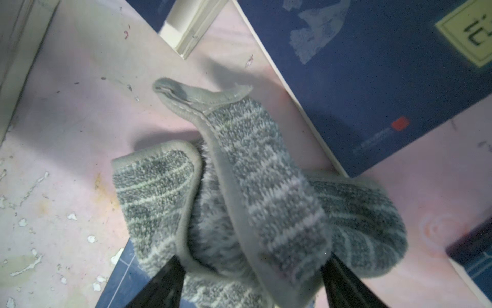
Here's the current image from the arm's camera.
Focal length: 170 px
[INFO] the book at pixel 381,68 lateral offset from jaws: 8 centimeters right
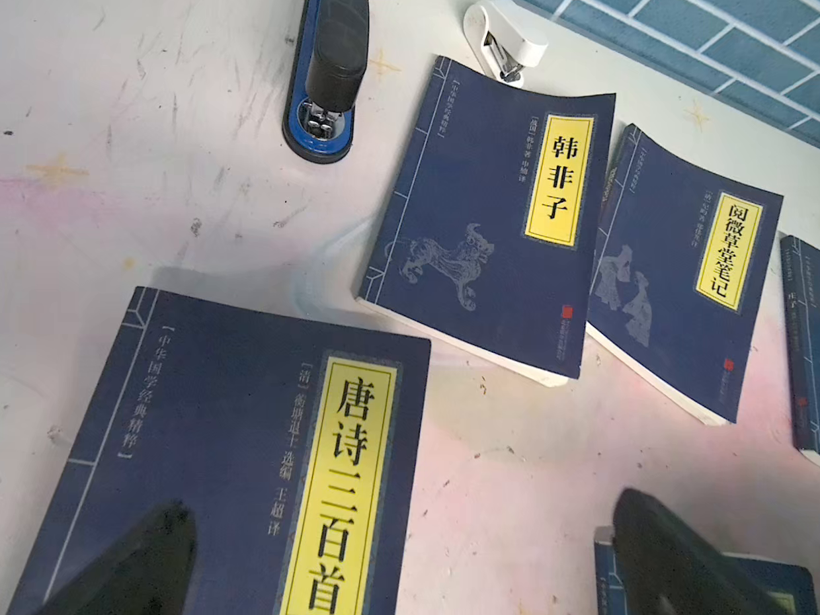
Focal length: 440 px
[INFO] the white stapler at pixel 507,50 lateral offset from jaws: 7 centimeters right
